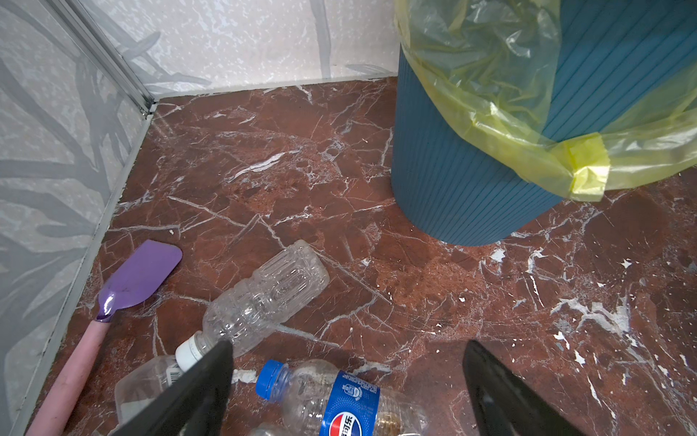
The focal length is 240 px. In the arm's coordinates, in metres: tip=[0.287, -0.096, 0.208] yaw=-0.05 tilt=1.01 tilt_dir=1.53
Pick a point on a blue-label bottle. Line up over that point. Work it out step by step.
Blue-label bottle: pixel (351, 404)
Going straight down, the gripper lands at: (349, 366)
Gap right in the picture ≈ 0.001 m
Gap up in the picture ≈ -0.027 m
Picture right, in the arm's axes = (cos(yaw), sin(yaw)) = (cos(-0.05), sin(-0.05)) = (0.999, -0.050)
Picture up, in the arm's axes = (-sin(yaw), cos(yaw)) = (0.050, 0.999)
Move = gap right × picture right + gap up × picture up = 0.001 × (0.999, -0.050) + (-0.027) × (0.050, 0.999) = (0.000, -0.027) m
Goal = tip + move = (0.287, -0.096) + (0.000, -0.027) = (0.287, -0.123) m
Distance to move = √(0.000² + (-0.027)²) = 0.027 m
Already lined up (within 0.02 m)? 0.027 ≥ 0.02, so no
